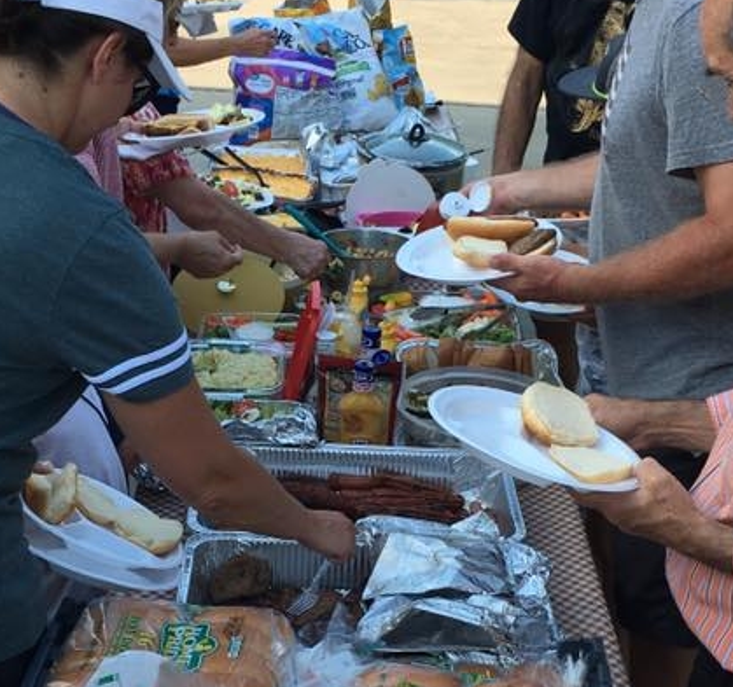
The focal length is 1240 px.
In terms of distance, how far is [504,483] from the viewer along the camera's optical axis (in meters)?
2.49

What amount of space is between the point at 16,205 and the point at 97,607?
0.76 meters

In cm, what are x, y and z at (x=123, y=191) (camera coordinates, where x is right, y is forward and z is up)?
(-64, 321, 40)

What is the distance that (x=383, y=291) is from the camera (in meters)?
3.58

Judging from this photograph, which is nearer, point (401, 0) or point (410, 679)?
point (410, 679)

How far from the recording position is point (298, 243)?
3472 mm

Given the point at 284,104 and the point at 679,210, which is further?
the point at 284,104

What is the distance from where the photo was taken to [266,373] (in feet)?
9.57

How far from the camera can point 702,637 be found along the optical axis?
206 cm

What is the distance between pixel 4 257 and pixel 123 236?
15cm

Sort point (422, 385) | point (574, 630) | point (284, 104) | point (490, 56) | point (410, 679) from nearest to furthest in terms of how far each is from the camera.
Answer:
point (410, 679)
point (574, 630)
point (422, 385)
point (284, 104)
point (490, 56)

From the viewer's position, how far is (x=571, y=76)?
4.09m

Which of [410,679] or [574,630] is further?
[574,630]

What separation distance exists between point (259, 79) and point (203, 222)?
158 centimetres

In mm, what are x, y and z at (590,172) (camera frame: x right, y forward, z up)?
(626, 3455, 480)

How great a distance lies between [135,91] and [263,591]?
0.91 meters

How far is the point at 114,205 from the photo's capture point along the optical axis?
1.60m

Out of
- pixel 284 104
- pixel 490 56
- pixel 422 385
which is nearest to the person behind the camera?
pixel 422 385

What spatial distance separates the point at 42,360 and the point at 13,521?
313 mm

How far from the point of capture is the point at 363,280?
348 cm

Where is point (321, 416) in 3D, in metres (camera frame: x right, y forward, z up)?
(-0.10, 2.76, -0.16)

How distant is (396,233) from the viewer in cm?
375

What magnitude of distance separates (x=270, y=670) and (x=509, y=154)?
308cm
